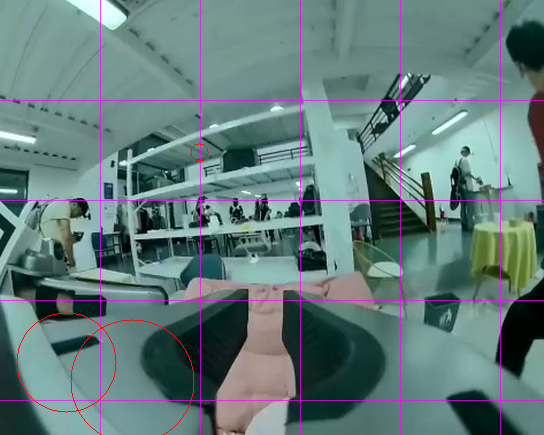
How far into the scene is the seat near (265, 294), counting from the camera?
57 centimetres.
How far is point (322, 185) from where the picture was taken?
146 centimetres.
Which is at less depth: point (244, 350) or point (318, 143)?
Point (244, 350).
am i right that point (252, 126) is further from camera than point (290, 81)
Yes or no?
No.
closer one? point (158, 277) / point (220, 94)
Point (158, 277).
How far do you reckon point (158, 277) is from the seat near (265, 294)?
158 centimetres.
